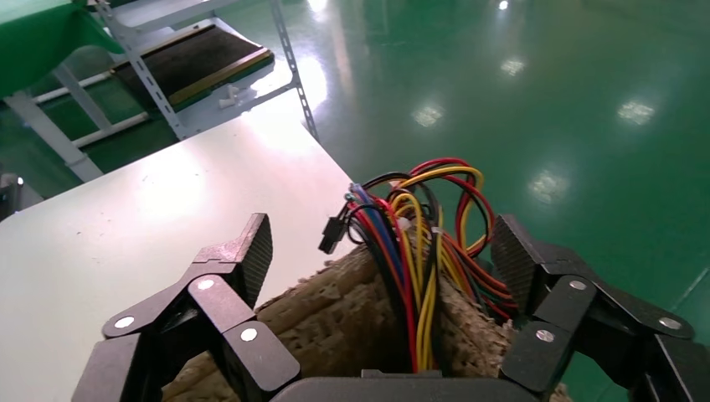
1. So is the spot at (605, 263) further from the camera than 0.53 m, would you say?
Yes
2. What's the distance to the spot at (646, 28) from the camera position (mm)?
2045 mm
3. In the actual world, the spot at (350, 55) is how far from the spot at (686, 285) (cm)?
208.9 cm
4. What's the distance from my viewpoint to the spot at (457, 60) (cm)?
212.7 cm
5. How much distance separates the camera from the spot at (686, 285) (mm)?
1069 mm
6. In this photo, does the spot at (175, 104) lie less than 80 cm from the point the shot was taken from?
No
